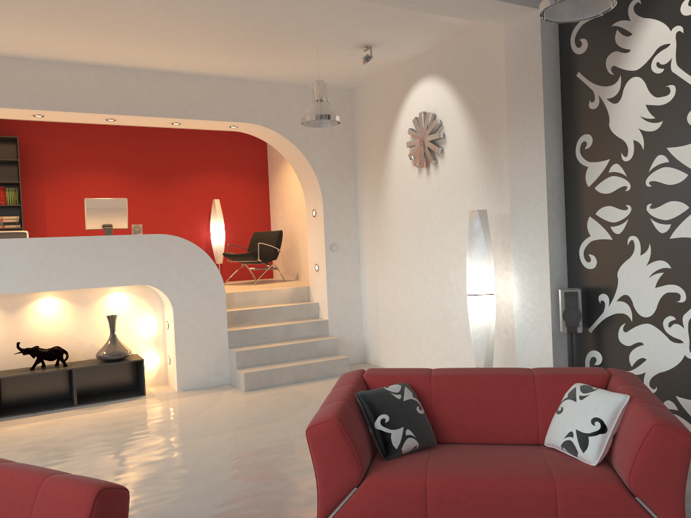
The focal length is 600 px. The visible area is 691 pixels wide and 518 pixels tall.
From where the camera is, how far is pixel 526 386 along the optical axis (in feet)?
11.3

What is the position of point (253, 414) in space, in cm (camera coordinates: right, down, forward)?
(-85, 144, 554)

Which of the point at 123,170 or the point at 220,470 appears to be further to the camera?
the point at 123,170

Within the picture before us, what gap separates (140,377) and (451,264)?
3.61 m

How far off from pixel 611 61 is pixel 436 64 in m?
2.10

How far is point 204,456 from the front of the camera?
446cm

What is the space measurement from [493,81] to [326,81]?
95.7 inches

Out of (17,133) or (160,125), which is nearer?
(160,125)

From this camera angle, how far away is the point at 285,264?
9871 millimetres

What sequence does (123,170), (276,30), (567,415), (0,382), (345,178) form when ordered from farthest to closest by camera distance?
1. (123,170)
2. (345,178)
3. (0,382)
4. (276,30)
5. (567,415)

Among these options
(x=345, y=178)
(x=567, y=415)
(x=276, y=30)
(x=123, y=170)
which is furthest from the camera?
(x=123, y=170)

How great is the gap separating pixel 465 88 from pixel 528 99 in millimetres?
1060

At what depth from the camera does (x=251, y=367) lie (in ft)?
22.0

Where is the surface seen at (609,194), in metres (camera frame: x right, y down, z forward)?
(1.96, -0.48, 4.45)

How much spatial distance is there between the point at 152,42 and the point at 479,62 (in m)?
3.05

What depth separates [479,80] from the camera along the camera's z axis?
560cm

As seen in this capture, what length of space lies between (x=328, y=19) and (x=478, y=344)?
3.11 m

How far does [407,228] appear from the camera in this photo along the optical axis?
674 cm

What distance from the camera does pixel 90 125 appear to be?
8.94m

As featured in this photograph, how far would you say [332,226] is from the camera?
751cm

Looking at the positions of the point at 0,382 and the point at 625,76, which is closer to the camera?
the point at 625,76

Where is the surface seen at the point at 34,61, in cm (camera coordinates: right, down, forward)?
(-307, -196, 591)

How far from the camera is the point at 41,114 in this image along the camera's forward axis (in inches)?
240
